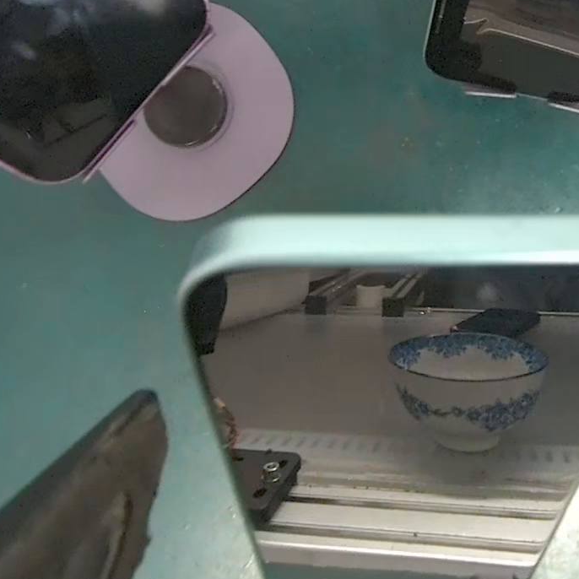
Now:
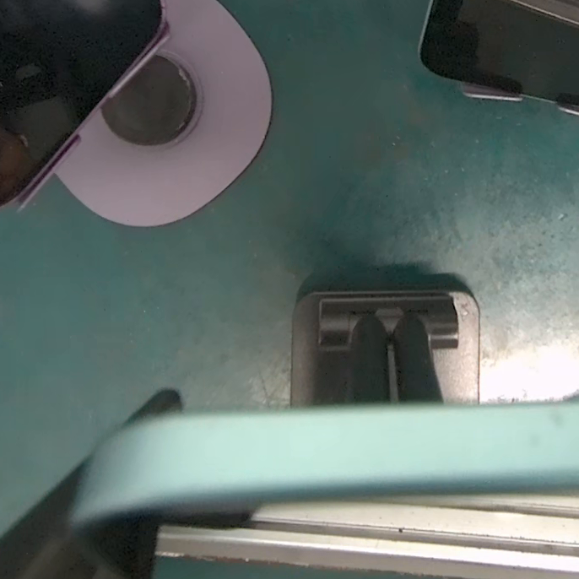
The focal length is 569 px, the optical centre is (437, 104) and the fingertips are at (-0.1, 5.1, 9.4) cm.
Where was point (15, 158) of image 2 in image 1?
[82, 136]
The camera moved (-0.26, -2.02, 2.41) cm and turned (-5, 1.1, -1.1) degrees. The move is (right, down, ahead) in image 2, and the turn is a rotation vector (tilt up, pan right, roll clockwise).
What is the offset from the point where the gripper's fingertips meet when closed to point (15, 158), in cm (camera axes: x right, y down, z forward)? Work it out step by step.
In image 1: (82, 136)
Lens distortion: small
Without the rotation = (82, 136) rotated by (5, -1.1, 1.1) degrees = (67, 79)
Parallax in y = 79 - 158 = -79 px
Pixels from centre = 79 - 104 = -25 px
Depth = (focal length × move down - pixels from centre × move ahead) / parallax = (569 × (-2.02) - (-25) × 2.41) / (-79) = (-1149.38 - (-60.25)) / (-79) = -1089.13 / (-79) = 13.8 cm
Right of the camera = (x - centre x) × depth / focal length = (15 - 437) × 13.8 / 569 = -10.2 cm
Down from the camera = (y - centre y) × depth / focal length = (158 - 104) × 13.8 / 569 = 1.3 cm
From the fingertips = (right, down, depth) - fingertips = (-10.2, 1.3, 13.8) - (-0.1, 5.1, 9.4) = (-10.1, -3.8, 4.4) cm
Between the fingers? no
